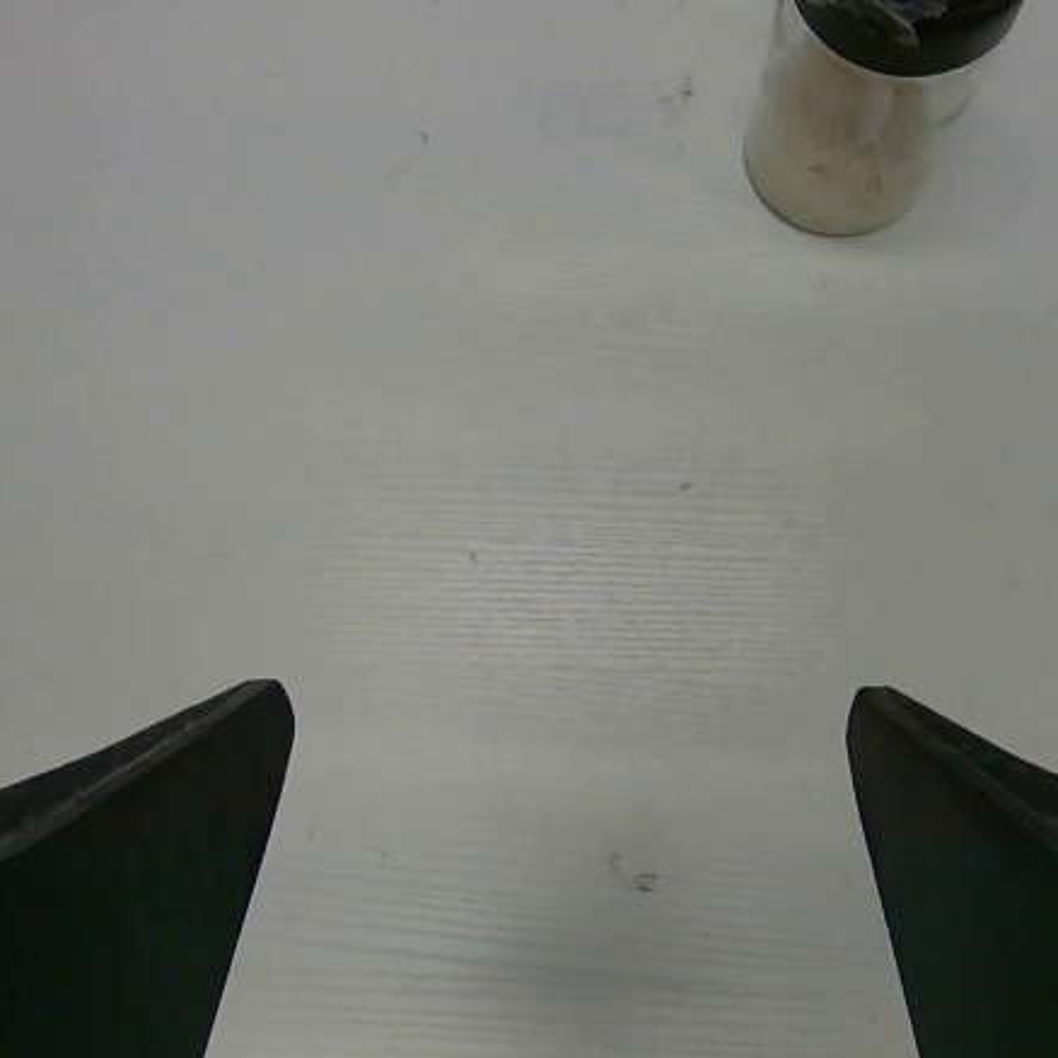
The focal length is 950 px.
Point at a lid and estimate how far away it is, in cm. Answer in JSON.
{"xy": [943, 42], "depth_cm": 23.0}
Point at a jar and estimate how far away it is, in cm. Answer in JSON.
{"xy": [868, 78], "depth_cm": 24.4}
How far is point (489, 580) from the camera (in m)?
0.311
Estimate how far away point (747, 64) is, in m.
0.334
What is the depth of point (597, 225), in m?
0.327
